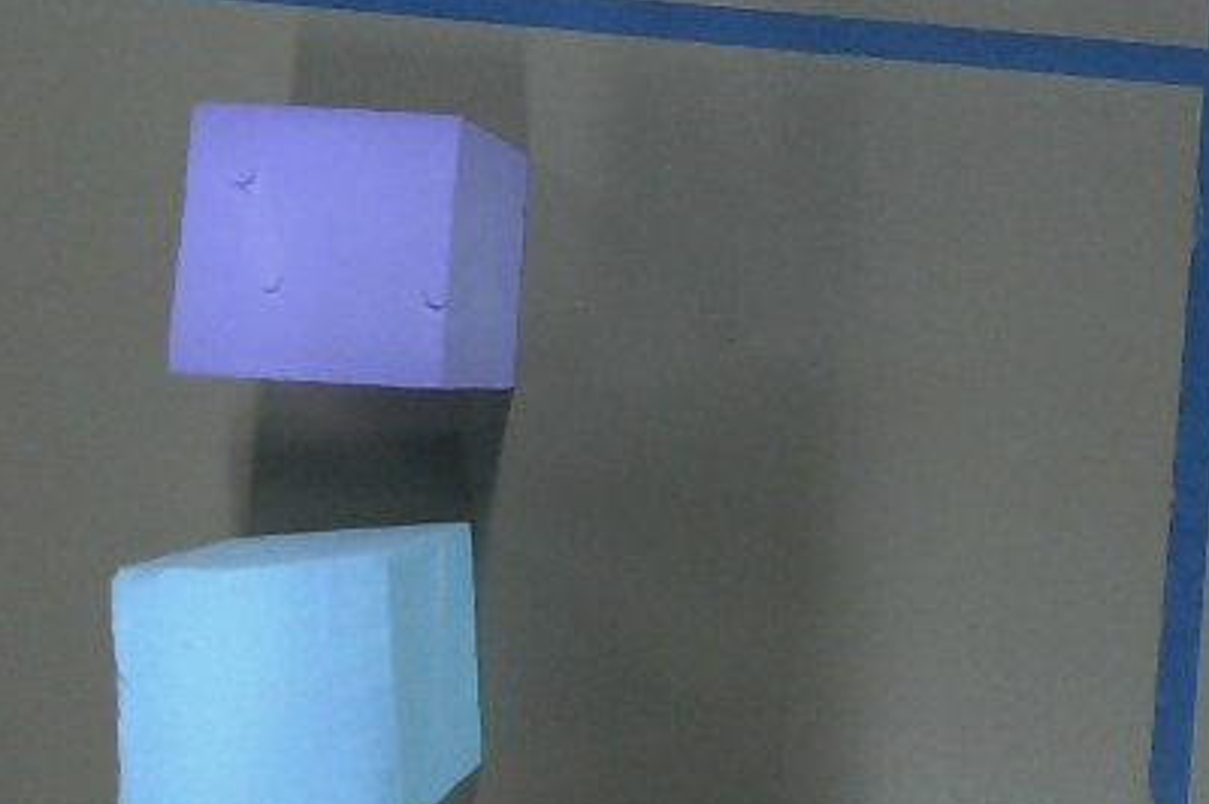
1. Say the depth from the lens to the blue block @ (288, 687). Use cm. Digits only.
29
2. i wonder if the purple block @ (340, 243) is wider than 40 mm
yes
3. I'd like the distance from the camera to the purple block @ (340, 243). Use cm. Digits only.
31
